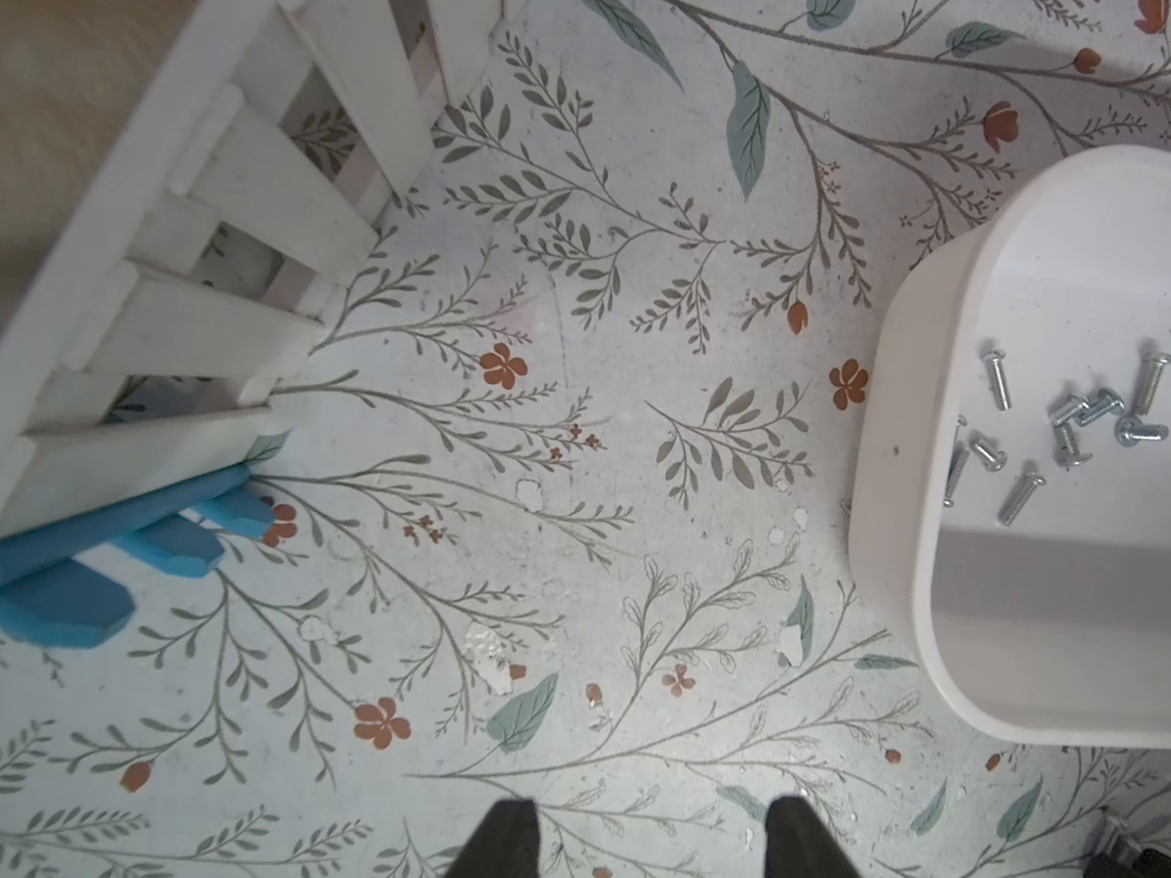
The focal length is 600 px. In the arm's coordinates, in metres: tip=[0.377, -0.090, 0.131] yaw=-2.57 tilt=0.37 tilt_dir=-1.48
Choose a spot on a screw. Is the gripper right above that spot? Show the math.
Screw: at (1030, 480)
Where the gripper would land: (602, 590)
Error right in the image ~ 0.171 m
Error up in the image ~ 0.034 m
Image right, in the arm's axes = (cos(yaw), sin(yaw)) = (cos(-2.57), sin(-2.57)) = (-0.841, -0.541)
Image up, in the arm's axes = (-sin(yaw), cos(yaw)) = (0.541, -0.841)
Move = error right * image right + error up * image up = 0.171 * (-0.841, -0.541) + 0.034 * (0.541, -0.841) = (-0.125, -0.121) m
Target = tip + move = (0.377, -0.090) + (-0.125, -0.121) = (0.252, -0.211) m
Distance to move = sqrt((-0.125)**2 + (-0.121)**2) = 0.174 m
Lined up (within 0.02 m)? 0.174 >= 0.02, so no
